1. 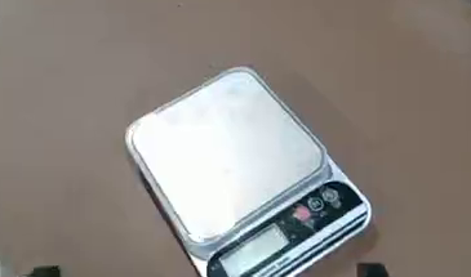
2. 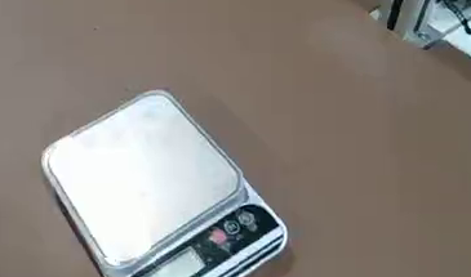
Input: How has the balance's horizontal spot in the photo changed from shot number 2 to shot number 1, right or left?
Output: Right
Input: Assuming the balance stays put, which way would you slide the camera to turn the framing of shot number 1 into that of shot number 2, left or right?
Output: Right
